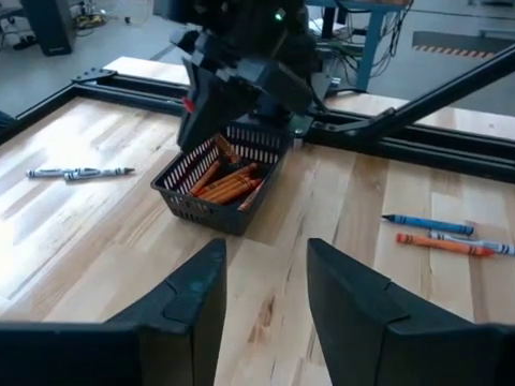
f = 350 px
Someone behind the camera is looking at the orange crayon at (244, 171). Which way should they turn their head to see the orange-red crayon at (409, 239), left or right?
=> right
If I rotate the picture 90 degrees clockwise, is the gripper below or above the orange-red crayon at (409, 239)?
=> above
